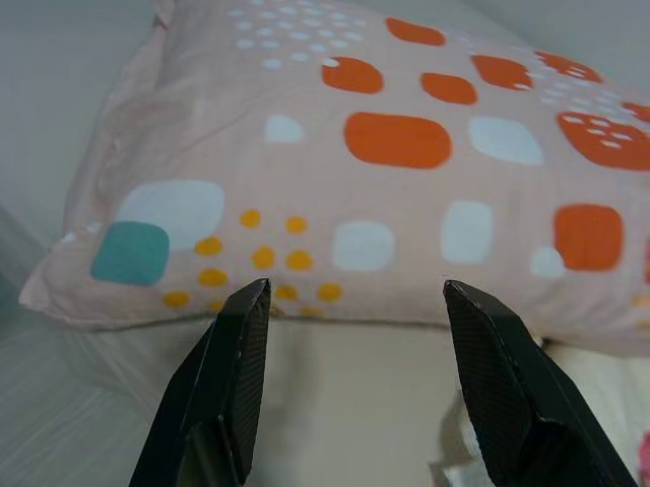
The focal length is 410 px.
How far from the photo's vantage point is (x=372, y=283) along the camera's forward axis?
0.256m

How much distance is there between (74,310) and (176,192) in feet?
0.346

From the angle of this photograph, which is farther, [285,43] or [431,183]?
[285,43]

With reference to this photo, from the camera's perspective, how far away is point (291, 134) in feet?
0.865

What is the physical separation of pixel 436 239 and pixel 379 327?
118mm

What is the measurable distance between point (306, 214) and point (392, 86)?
0.425 feet

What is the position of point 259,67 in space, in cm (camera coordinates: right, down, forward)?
(-5.5, -12.6, 29.2)

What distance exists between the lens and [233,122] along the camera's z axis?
26.4 centimetres

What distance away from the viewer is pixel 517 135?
29.7 centimetres

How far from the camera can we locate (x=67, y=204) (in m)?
0.348

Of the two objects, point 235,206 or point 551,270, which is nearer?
point 235,206

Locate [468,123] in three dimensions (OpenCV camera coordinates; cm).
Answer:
(9.9, -8.5, 29.4)

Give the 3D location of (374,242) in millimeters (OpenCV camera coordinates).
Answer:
(25, 3, 253)

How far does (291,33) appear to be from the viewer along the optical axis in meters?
0.325

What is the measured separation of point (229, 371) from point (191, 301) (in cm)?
19.3

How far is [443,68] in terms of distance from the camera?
1.092 feet

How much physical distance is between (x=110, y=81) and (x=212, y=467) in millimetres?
504

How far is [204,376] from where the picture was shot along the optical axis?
0.073 m

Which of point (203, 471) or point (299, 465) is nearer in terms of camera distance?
point (203, 471)

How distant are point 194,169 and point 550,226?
23.9 centimetres

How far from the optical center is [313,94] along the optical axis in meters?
0.282

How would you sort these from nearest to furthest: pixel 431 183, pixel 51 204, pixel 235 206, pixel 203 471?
1. pixel 203 471
2. pixel 235 206
3. pixel 431 183
4. pixel 51 204

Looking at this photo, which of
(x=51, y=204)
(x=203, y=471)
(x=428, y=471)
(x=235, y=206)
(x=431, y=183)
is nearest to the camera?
(x=203, y=471)
